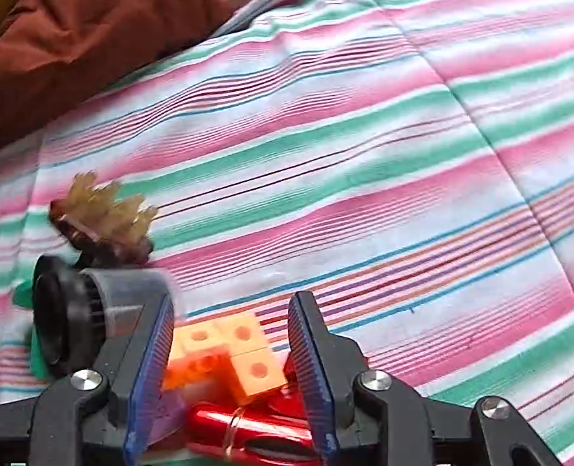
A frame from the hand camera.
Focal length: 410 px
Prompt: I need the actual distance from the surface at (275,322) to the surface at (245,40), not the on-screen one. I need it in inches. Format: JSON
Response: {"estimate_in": 9.7}

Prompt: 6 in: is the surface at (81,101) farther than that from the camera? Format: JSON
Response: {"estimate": true}

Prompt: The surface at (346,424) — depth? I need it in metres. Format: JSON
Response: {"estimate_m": 0.074}

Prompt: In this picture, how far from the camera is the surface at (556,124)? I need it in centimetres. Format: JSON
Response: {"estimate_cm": 24.2}

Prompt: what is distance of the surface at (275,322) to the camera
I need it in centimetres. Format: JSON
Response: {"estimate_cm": 20.7}

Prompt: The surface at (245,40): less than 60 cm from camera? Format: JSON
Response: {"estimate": true}

